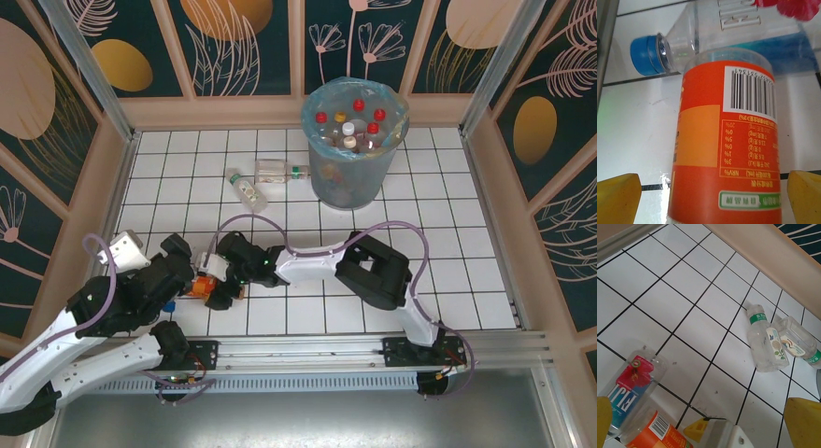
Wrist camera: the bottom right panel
Looking down the gripper's axis, how far ahead of the tips is the blue-labelled bottle at (631, 395)? Give it in centimetres. Digits only. 12.3
Camera view: the blue-labelled bottle at (631, 395) left or right of the gripper? left
